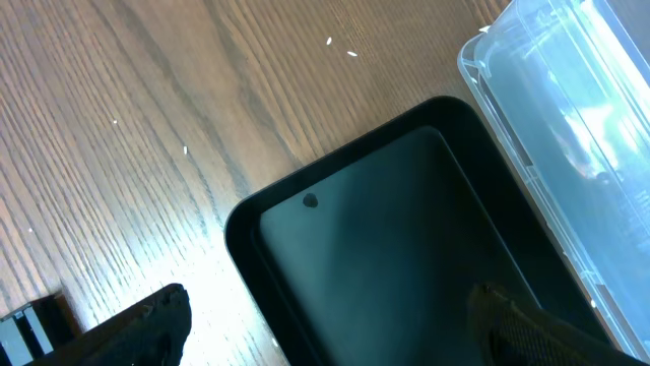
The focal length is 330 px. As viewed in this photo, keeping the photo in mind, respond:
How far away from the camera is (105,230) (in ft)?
0.801

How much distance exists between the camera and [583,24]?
277 mm

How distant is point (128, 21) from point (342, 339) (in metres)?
0.299

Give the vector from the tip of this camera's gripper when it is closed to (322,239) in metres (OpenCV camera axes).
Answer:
(-0.003, 0.008, 0.155)

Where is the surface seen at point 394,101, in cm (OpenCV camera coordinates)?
(5.4, -6.7, 26.7)

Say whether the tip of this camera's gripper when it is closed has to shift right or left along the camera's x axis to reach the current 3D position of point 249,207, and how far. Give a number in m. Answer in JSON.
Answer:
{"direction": "left", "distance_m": 0.052}

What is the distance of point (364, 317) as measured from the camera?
9.74 inches

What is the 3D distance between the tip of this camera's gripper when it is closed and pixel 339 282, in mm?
159

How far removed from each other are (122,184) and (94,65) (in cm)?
9.7

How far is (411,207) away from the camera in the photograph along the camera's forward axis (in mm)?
257

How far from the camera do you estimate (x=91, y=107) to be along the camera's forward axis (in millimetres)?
252

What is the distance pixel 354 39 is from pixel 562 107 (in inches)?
7.10

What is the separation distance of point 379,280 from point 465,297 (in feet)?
0.226

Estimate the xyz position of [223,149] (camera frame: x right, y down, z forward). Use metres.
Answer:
(-0.080, -0.027, 0.255)

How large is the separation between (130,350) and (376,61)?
0.836 feet

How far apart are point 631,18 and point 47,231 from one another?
50.0 cm

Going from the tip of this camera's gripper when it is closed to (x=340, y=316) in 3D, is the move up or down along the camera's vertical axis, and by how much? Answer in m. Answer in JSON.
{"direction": "down", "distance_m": 0.065}

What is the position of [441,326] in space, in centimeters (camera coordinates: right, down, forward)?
(8.7, 10.9, 25.0)

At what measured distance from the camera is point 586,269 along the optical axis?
0.259m

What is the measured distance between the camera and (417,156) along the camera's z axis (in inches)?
10.25

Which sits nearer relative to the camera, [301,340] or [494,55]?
[301,340]

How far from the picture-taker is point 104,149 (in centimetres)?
25.0

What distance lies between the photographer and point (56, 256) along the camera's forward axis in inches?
9.45

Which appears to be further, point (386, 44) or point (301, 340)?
point (386, 44)
